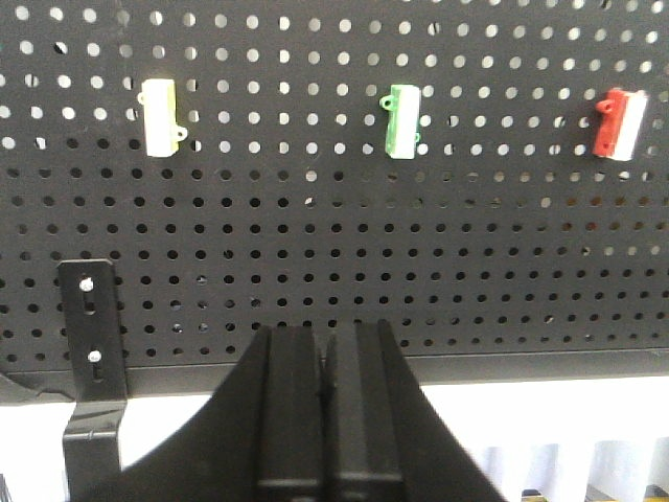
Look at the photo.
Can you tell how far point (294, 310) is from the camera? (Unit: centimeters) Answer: ~31.8cm.
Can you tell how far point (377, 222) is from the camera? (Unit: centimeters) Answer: ~30.6cm.
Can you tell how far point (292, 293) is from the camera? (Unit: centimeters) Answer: ~31.4cm.
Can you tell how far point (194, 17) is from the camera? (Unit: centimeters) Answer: ~25.8cm.
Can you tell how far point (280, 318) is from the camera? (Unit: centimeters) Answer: ~31.8cm.
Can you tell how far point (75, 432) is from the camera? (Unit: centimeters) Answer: ~28.7cm.
